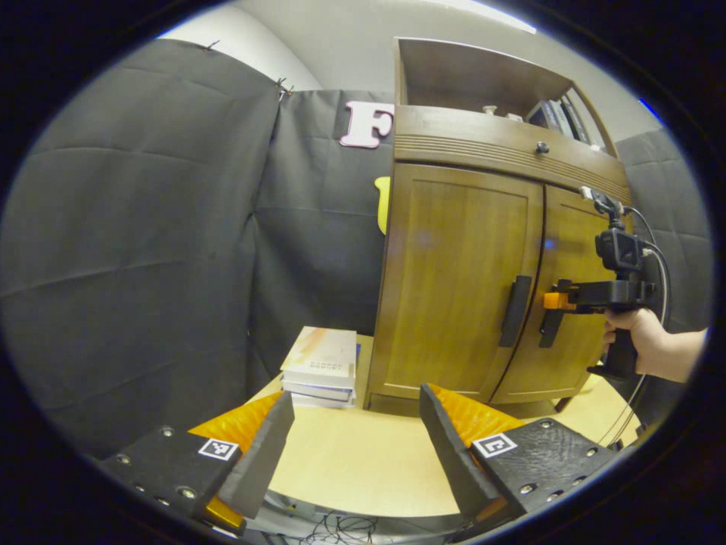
What's the range from the camera to pixel column 217, row 244? In centimetres, please.
78.2 cm.
Looking at this photo, is pixel column 488, row 141 or pixel column 238, row 311 farther from where the picture was taken?
Pixel column 238, row 311.
Compute the depth of pixel column 268, row 309 in camera coordinates. In centimetres, please.
106.6 cm.
Pixel column 152, row 300 — depth? In centimetres, please.
51.6 cm.
